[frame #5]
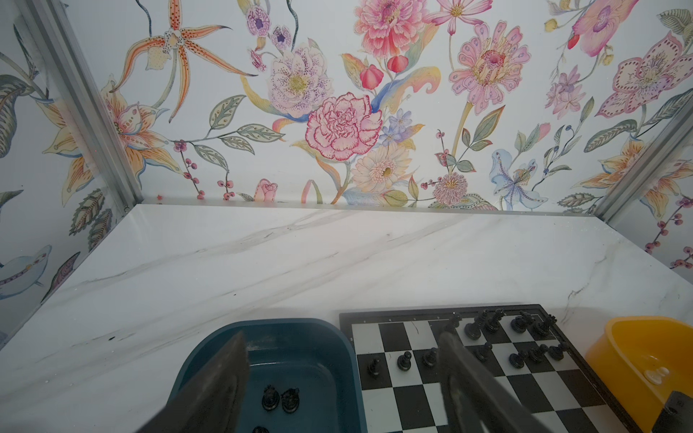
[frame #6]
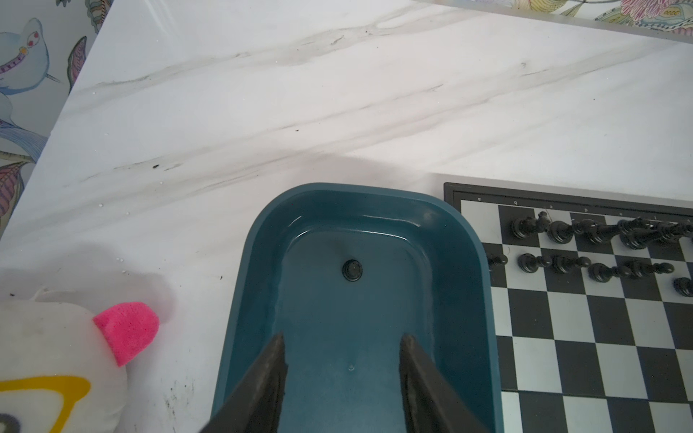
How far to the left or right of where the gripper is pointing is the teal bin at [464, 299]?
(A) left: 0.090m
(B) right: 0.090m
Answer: B
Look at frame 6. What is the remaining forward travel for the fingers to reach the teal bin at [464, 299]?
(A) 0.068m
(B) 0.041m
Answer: A
